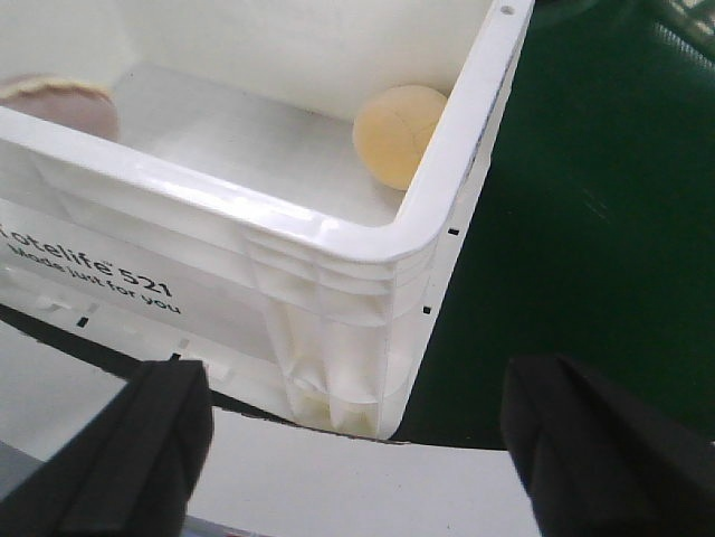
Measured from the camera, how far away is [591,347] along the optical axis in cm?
38.6

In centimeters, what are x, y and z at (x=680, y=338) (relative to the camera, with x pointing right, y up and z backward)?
(22.9, -6.0, -39.4)

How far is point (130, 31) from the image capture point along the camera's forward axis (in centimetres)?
54.9

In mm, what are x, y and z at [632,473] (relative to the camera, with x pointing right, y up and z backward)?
(40, -32, -80)

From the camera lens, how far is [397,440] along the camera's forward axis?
0.346 metres

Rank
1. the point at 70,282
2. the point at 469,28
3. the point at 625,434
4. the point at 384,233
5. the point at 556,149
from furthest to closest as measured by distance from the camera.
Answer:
the point at 556,149
the point at 469,28
the point at 70,282
the point at 384,233
the point at 625,434

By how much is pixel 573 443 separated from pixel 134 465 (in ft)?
0.218

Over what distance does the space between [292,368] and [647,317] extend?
10.59 inches

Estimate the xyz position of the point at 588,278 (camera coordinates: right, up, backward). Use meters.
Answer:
(0.173, -0.018, -0.416)

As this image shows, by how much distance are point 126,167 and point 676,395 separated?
361 mm

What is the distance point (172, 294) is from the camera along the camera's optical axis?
0.305 meters

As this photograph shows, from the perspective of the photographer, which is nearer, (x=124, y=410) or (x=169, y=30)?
(x=124, y=410)

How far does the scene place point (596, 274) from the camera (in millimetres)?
418

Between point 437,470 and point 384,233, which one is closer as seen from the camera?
point 384,233

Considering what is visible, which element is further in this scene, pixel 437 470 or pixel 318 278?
pixel 437 470

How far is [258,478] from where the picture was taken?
30.4 cm

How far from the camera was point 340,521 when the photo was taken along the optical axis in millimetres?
291

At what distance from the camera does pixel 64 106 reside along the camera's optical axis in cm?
40.7

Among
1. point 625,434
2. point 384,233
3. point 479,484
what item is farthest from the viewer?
point 479,484

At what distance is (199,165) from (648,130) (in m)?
0.402

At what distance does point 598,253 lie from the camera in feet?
1.404

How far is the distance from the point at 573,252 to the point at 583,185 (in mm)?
72

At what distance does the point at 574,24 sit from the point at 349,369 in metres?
0.504
